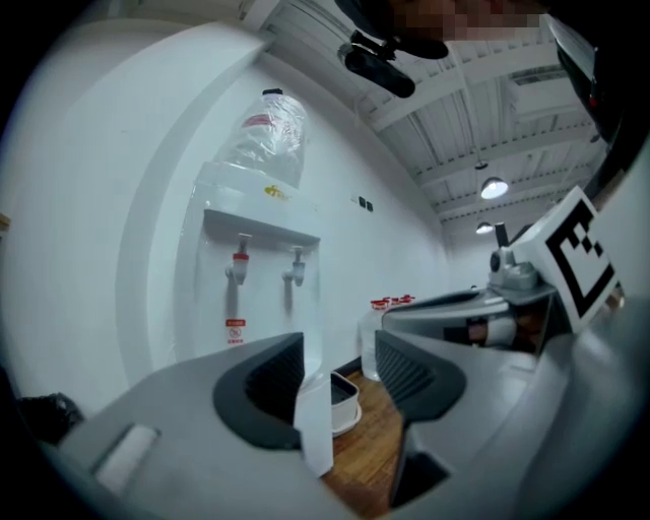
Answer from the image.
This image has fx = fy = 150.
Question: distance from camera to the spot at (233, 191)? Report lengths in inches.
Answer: 9.0

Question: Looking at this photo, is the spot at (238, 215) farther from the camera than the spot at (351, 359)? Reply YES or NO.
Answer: NO

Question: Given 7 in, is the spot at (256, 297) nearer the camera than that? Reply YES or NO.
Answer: NO

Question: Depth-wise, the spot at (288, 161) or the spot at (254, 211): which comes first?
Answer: spot at (254, 211)

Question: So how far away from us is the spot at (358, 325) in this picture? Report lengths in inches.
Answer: 39.5

